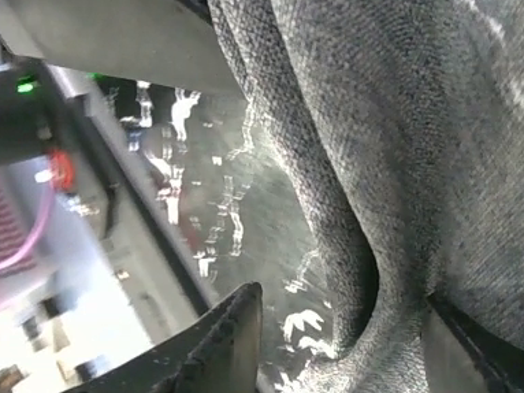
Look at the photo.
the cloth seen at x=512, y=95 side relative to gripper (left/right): Right.
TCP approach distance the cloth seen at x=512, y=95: 0.7 cm.
